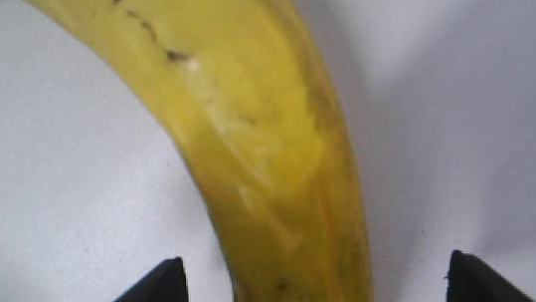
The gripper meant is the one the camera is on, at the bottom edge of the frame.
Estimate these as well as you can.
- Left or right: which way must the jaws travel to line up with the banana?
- Left
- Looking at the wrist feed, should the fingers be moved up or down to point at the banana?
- Up
